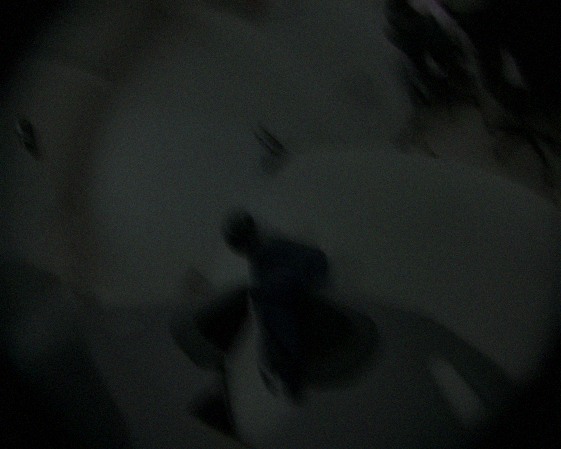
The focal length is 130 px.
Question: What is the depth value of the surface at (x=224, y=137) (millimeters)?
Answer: 861

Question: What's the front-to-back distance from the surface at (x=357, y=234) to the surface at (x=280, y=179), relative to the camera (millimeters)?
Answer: 384

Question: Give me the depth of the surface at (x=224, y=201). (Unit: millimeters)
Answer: 1075

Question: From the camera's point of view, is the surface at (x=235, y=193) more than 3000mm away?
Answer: No

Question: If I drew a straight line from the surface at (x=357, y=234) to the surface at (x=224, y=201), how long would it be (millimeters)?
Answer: 1097

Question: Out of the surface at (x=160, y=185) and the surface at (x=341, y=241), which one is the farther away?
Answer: surface at (x=160, y=185)

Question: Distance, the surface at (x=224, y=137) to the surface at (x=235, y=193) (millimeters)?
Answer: 450

